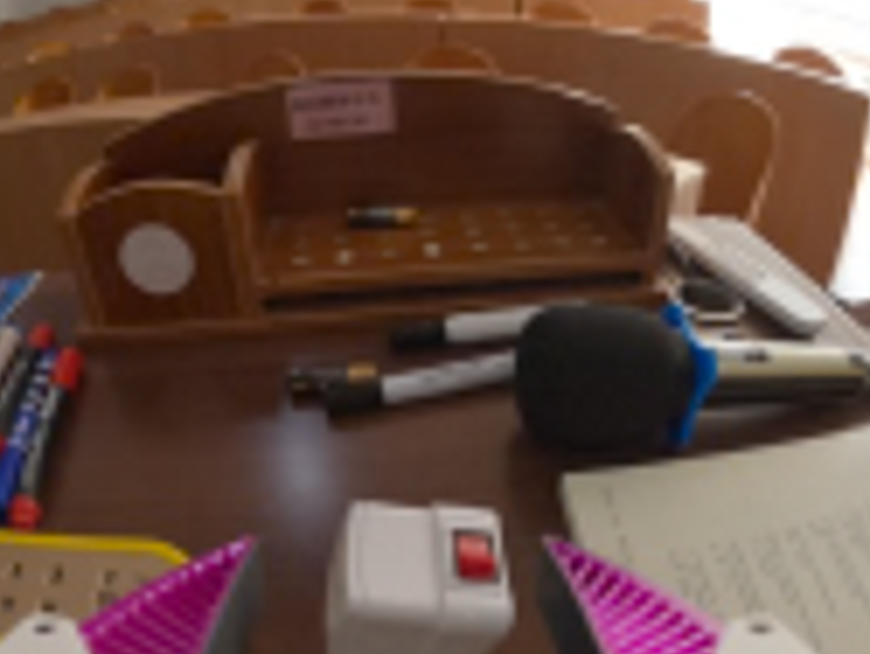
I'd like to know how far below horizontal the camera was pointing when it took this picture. 34°
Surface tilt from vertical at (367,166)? 3°
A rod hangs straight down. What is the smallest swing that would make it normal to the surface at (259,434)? 0°
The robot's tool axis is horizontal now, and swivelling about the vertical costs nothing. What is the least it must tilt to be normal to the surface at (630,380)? 30°
